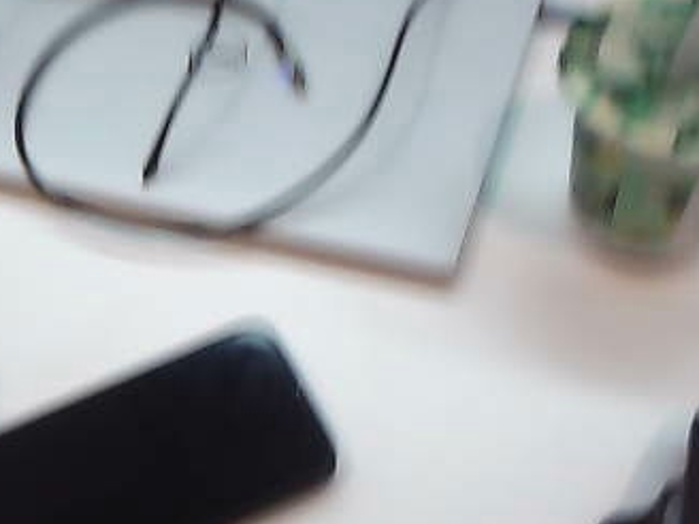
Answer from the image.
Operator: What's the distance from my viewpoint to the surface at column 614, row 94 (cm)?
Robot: About 36.7 cm.
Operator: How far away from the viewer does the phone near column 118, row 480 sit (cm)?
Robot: About 37.1 cm.
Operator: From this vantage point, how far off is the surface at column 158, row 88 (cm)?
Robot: About 49.8 cm.
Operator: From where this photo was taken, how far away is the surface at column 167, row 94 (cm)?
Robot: About 49.4 cm.
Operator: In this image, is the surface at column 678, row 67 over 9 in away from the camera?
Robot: Yep.
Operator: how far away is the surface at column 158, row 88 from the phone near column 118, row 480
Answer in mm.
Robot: About 217 mm.
